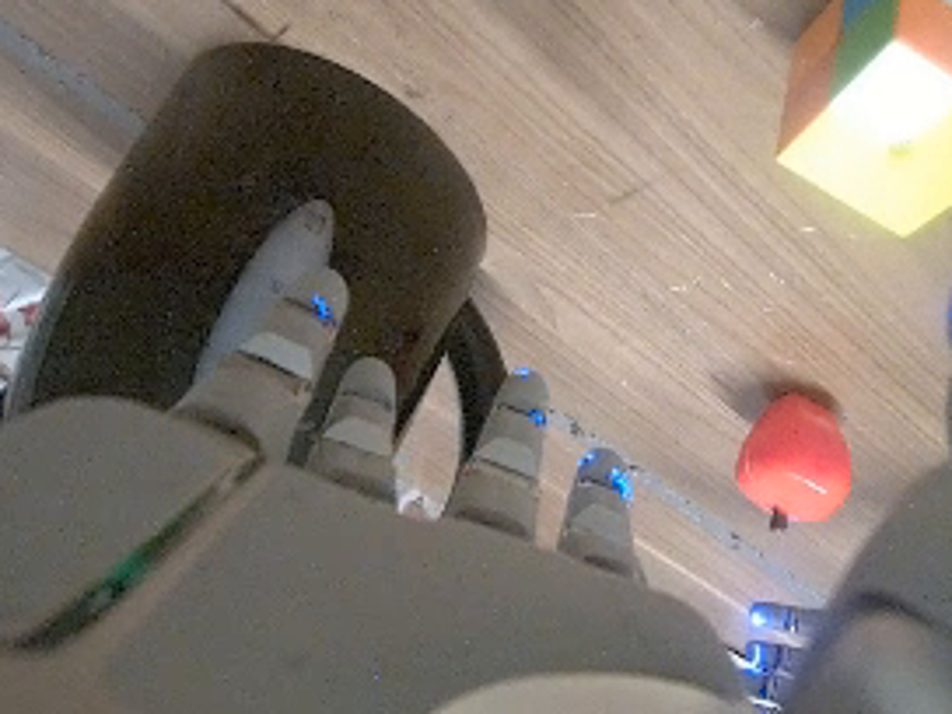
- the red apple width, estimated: 5.3 cm.
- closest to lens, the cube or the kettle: The cube.
